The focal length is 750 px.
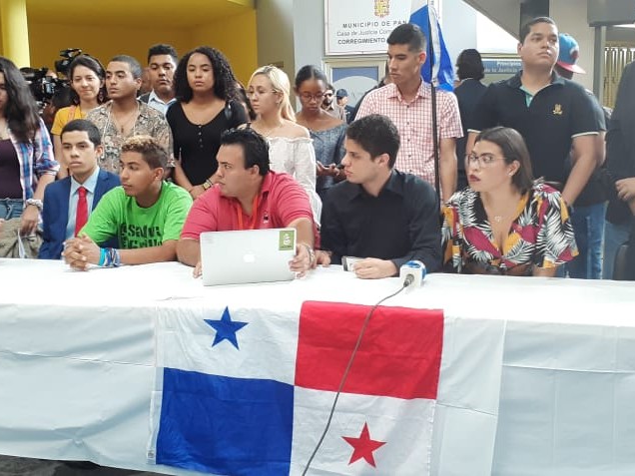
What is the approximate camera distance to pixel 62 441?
222 cm

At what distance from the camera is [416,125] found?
129 inches

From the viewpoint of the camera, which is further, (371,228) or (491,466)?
(371,228)

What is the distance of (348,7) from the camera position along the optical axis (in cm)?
991

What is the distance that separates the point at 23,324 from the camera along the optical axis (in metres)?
2.23

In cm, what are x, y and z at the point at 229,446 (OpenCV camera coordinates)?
(-24, 57, 207)

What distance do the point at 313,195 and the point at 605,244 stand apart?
1.29 m

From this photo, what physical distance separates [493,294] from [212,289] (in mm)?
853

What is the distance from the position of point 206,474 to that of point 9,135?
2.18 m

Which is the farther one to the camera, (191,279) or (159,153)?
(159,153)

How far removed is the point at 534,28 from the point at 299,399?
1.92 meters

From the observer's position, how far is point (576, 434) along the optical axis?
1.85 metres

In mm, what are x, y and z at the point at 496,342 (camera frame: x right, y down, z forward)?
(448, 262, 1860)

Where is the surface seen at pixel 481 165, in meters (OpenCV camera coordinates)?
(0.57, -0.25, 2.57)

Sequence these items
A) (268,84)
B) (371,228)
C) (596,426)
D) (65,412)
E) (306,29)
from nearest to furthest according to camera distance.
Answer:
(596,426), (65,412), (371,228), (268,84), (306,29)

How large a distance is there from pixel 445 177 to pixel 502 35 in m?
6.11

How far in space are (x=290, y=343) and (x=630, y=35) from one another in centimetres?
417

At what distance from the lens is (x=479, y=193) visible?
2.61m

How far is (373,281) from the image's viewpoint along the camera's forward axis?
2.41m

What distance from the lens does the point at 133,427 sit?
2159mm

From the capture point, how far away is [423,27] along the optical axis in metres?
3.43

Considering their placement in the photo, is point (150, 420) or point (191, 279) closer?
point (150, 420)

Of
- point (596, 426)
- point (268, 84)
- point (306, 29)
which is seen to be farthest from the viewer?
point (306, 29)
